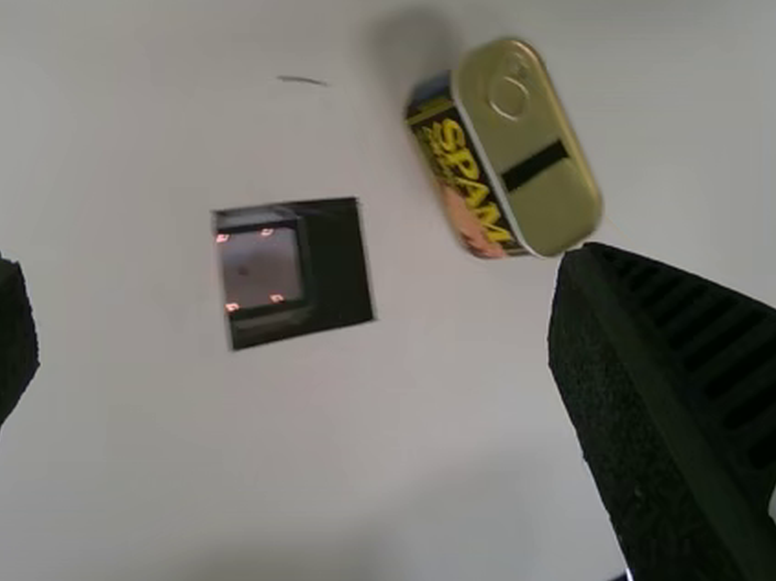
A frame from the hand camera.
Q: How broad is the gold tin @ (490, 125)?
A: It's about 6.8 cm across.
